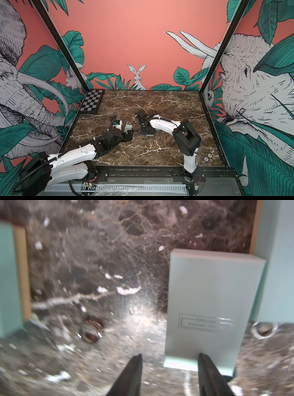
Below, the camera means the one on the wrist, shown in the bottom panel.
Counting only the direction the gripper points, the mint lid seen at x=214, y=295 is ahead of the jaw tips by 0.007 m.
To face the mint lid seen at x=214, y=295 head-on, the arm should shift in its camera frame up.
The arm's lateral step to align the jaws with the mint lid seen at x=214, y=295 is 0.026 m right.
